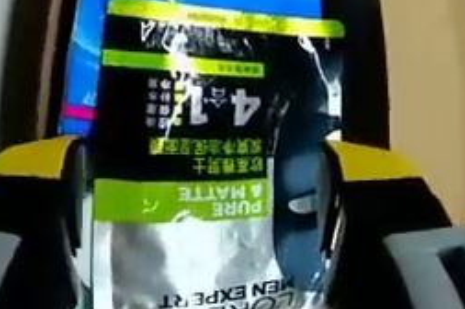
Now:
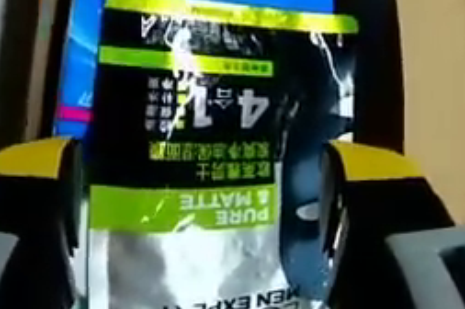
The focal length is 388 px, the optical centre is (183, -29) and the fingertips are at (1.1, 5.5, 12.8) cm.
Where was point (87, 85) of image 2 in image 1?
[90, 85]
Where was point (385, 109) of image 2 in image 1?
[370, 108]
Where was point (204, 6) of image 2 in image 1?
[199, 12]
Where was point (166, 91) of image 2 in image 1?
[164, 90]
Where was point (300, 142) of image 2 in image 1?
[291, 139]
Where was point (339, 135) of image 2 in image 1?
[327, 133]
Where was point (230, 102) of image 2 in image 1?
[224, 100]
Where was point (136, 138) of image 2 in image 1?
[138, 134]
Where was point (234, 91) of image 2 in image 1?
[227, 90]
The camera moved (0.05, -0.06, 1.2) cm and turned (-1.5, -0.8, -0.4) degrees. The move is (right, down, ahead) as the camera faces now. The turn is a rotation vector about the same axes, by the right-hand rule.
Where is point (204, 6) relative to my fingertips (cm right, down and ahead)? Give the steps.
Match in image 1: (199, 12)
Lens distortion: small
Corrected for the turn = (199, 12) rotated by (1.5, 0.8, 0.4) degrees = (204, 2)
Shift in y = 2 - 6 = -4 px, too small to triangulate
Depth ≈ 16.3 cm
Right of the camera = (x - centre x) · depth / focal length = (204 - 183) · 16.3 / 388 = 0.9 cm
Down from the camera = (y - centre y) · depth / focal length = (6 - (-29)) · 16.3 / 388 = 1.5 cm
Offset = (right, down, depth) - fingertips = (0.9, 1.5, 16.3) - (1.1, 5.5, 12.8) = (-0.2, -4.0, 3.5) cm
Between the fingers? no
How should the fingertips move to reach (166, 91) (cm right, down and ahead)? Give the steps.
Match in image 1: (164, 90)
Lens distortion: too large to triangulate
Depth ≈ 14.4 cm
Right of the camera ≈ -0.7 cm
Down from the camera ≈ 4.6 cm
Offset = (right, down, depth) - fingertips = (-0.7, 4.6, 14.4) - (1.1, 5.5, 12.8) = (-1.8, -0.9, 1.6) cm
Between the fingers? no
